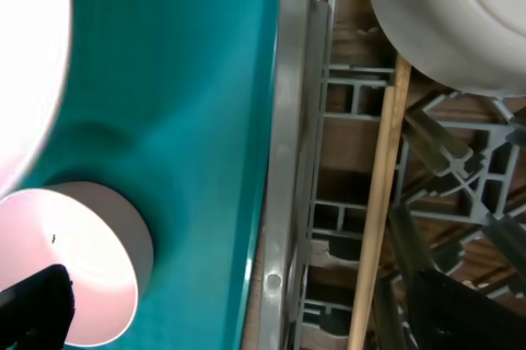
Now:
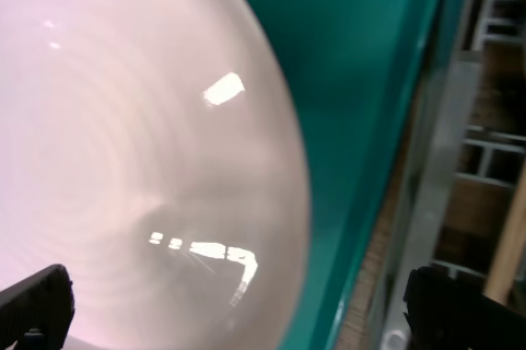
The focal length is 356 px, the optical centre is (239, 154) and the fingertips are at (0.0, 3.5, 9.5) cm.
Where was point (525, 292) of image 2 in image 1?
[398, 217]
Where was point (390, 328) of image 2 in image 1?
[268, 268]
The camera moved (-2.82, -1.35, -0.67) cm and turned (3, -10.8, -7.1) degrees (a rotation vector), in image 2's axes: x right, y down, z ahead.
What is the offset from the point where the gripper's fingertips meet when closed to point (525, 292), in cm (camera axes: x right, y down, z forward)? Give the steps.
Same point in image 1: (398, 217)
Lens distortion: small
Without the rotation = (398, 217) rotated by (-3, 10.8, 7.1) degrees = (478, 271)
Disparity in x = 478 - 525 = -47 px
Pixels from centre = 478 - 239 = 239 px
Depth = (focal length * move right - pixels from centre * move ahead) / disparity = (356 * (-2.82) - 239 * (-0.67)) / (-47) = (-1003.92 - (-160.13)) / (-47) = -843.79 / (-47) = 18.0 cm
Right of the camera: about 14.7 cm
Down from the camera: about 7.0 cm
Offset = (right, down, depth) - fingertips = (14.7, 7.0, 18.0) - (0.0, 3.5, 9.5) = (14.7, 3.5, 8.5) cm
Between the fingers? no
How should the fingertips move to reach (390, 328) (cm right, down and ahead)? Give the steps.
Same point in image 1: (268, 268)
Lens distortion: small
Without the rotation = (268, 268) rotated by (-3, 10.8, 7.1) degrees = (322, 300)
Disparity in x = 322 - 390 = -68 px
Pixels from centre = 322 - 239 = 83 px
Depth = (focal length * move right - pixels from centre * move ahead) / disparity = (356 * (-2.82) - 83 * (-0.67)) / (-68) = (-1003.92 - (-55.61)) / (-68) = -948.31 / (-68) = 13.9 cm
Right of the camera = (x - centre x) * depth / focal length = (390 - 239) * 13.9 / 356 = 5.9 cm
Down from the camera = (y - centre y) * depth / focal length = (328 - 154) * 13.9 / 356 = 6.8 cm
Offset = (right, down, depth) - fingertips = (5.9, 6.8, 13.9) - (0.0, 3.5, 9.5) = (5.9, 3.3, 4.4) cm
Between the fingers? no
